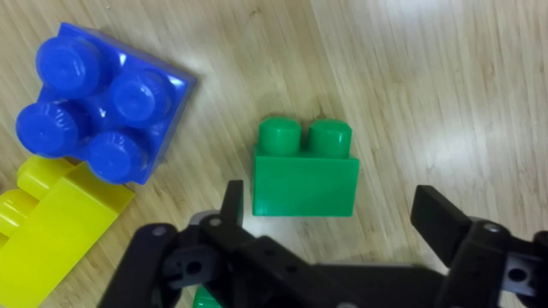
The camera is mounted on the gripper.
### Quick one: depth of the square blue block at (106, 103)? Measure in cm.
15.2 centimetres

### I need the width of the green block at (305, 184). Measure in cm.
6.2 centimetres

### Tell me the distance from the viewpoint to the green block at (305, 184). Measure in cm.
18.5 centimetres

